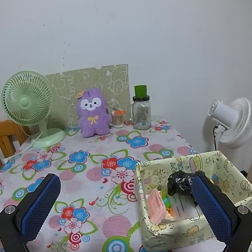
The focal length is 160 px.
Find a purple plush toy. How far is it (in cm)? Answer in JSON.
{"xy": [92, 113], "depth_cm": 66.5}
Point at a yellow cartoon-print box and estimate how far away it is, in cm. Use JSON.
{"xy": [194, 231], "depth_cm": 17.5}
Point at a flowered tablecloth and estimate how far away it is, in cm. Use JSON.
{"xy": [88, 186], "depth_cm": 39.8}
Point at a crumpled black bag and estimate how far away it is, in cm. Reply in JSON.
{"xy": [179, 182], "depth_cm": 26.4}
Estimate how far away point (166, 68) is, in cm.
75.0
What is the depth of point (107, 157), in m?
0.52
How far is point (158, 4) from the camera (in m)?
0.60
